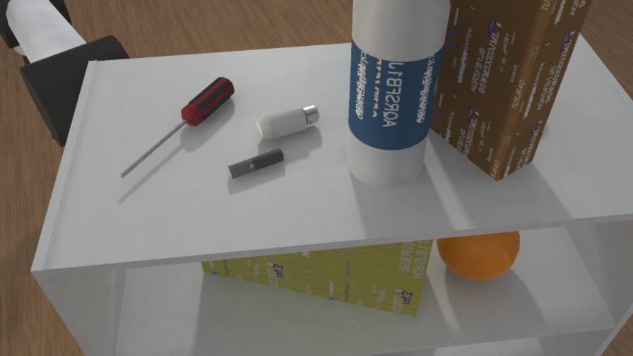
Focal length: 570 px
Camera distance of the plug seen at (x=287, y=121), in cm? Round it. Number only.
46
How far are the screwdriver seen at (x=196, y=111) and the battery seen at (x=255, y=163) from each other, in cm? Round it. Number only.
7
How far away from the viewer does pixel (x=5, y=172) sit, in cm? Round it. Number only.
142
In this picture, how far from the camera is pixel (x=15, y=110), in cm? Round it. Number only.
159
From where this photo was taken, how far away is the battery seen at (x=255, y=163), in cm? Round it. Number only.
44
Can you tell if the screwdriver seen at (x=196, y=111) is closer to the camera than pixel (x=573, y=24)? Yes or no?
No.
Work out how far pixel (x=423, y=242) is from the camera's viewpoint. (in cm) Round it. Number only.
47
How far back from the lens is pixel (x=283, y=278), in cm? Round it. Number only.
56
